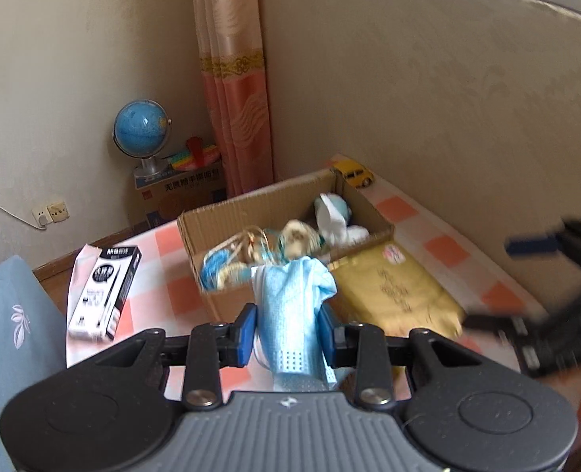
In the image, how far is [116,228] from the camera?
3.905ft

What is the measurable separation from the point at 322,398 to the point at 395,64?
0.496 m

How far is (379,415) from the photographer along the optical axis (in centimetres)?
5.3

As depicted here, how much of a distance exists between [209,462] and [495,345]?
1.121ft

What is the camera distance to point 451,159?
1.273 feet

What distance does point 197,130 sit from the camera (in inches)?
45.56

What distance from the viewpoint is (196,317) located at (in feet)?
1.062

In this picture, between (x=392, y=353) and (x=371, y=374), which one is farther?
(x=392, y=353)

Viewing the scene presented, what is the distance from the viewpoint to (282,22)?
2.020 ft

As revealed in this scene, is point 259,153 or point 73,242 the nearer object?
point 259,153

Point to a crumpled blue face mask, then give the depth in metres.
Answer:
(294, 303), 0.131 metres

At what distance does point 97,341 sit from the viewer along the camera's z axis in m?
0.291

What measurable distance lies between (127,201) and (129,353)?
4.217ft

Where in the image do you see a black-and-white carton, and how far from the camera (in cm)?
(105, 291), 32.8 cm

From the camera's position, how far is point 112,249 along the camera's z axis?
387mm

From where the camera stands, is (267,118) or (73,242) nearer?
(267,118)

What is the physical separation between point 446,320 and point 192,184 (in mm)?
975

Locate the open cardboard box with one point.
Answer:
(228, 216)

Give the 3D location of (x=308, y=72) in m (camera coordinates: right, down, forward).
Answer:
(0.044, -0.384, 0.619)

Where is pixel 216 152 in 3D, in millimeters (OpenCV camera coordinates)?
(-279, -314, 1058)
